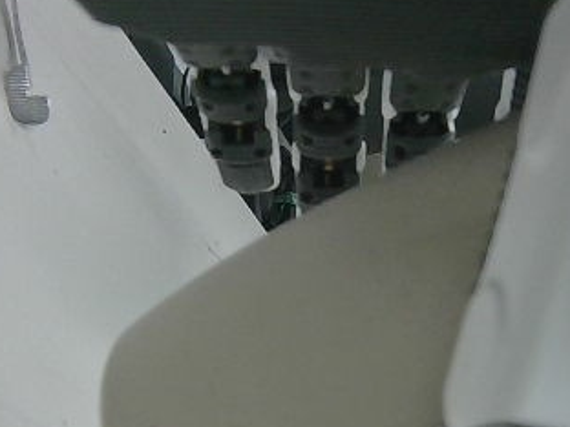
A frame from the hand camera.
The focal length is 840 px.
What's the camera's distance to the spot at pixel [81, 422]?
46.7 cm, roughly.
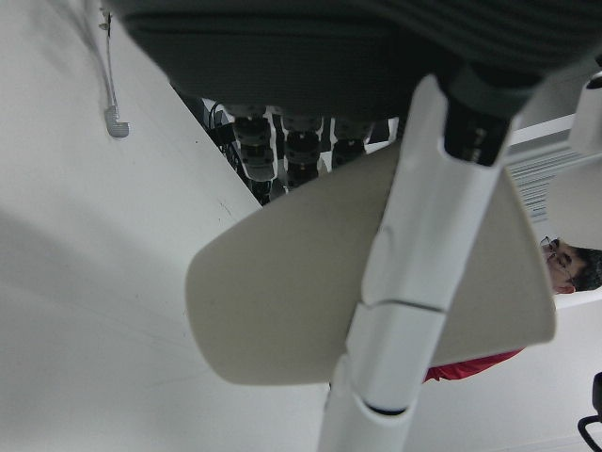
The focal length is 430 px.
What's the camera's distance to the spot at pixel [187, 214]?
60.5 cm, roughly.
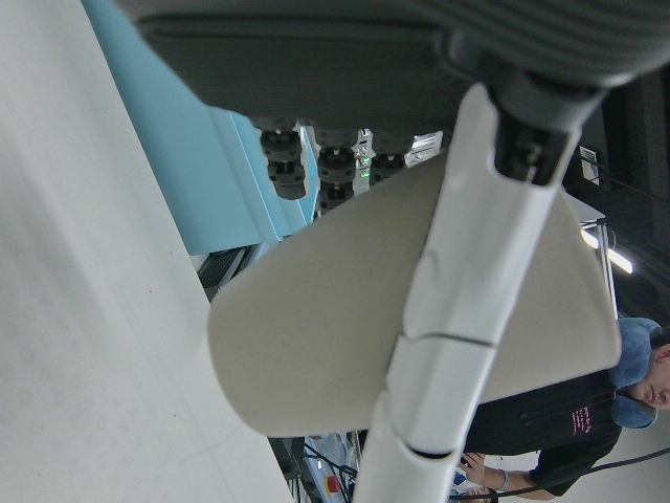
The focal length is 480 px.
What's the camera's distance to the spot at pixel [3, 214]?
27.0 cm, roughly.
